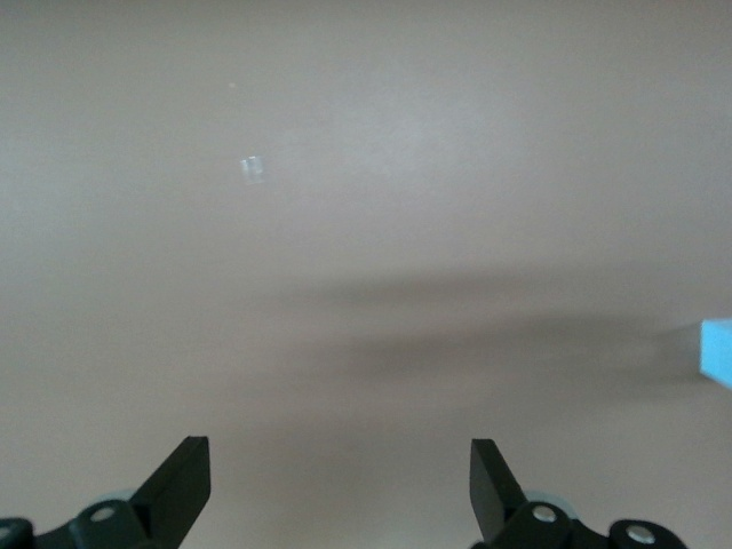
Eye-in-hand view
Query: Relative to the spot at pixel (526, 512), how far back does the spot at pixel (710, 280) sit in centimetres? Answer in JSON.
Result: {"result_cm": 37.4}
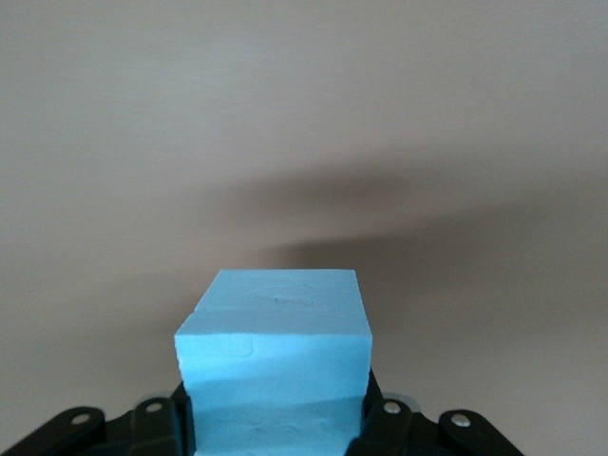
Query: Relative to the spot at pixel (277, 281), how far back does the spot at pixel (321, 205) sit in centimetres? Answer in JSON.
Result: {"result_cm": 9.1}
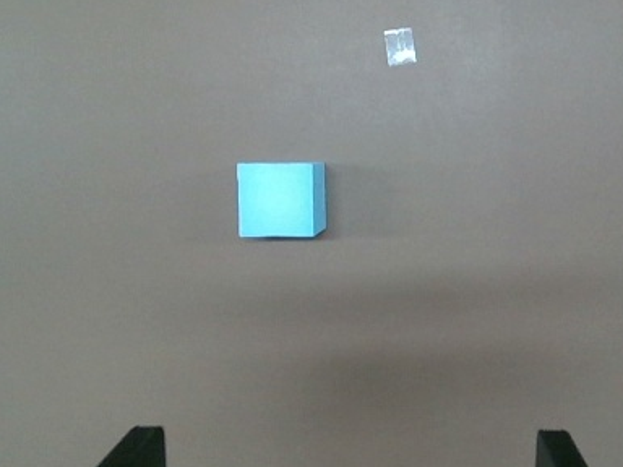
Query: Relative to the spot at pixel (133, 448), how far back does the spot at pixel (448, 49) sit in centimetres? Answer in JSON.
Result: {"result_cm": 36.9}
